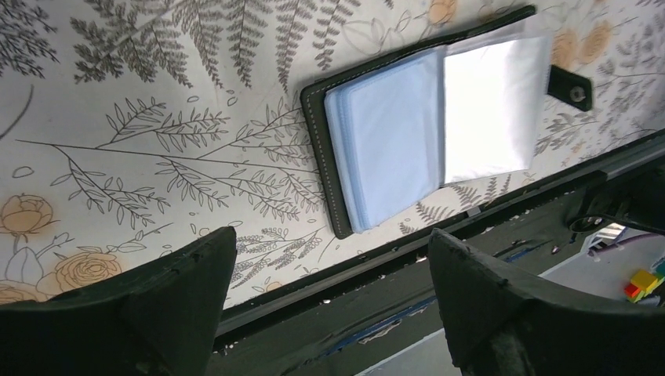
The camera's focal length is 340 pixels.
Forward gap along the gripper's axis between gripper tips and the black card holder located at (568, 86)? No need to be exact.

~10 cm

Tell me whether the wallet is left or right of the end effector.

Right

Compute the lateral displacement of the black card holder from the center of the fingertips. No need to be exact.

Right 15 cm

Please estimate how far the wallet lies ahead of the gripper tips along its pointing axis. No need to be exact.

~8 cm

